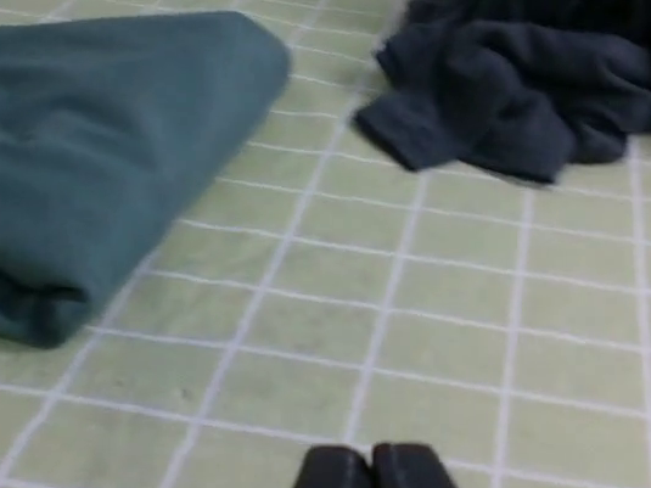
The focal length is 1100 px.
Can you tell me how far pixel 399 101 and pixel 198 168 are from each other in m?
0.135

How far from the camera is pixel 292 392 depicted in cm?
36.8

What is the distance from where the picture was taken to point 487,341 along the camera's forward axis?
0.400m

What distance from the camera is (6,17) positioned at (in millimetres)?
633

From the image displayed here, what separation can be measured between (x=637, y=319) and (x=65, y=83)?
0.803 ft

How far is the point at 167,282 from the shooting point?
16.45 inches

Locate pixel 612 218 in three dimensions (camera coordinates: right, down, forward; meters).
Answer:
(0.126, -0.011, 0.483)

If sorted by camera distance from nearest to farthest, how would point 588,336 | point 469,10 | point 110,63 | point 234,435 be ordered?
point 234,435
point 588,336
point 110,63
point 469,10

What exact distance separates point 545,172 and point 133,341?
0.705 ft

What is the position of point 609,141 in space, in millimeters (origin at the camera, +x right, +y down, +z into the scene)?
(135, -49, 525)

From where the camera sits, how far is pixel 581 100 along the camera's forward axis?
537 millimetres

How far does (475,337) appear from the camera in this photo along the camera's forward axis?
0.401 m

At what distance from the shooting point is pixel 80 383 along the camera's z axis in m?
0.366

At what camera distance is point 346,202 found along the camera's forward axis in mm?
478

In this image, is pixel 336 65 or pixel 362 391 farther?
pixel 336 65

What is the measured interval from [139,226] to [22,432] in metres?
0.090

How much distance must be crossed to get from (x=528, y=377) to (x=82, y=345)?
6.10 inches

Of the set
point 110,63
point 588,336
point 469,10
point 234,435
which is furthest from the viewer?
point 469,10

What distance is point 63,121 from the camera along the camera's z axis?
42.1 centimetres

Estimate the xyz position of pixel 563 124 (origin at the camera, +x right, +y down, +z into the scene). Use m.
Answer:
(0.113, -0.056, 0.520)

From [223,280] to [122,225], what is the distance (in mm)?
50

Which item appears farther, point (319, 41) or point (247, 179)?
point (319, 41)
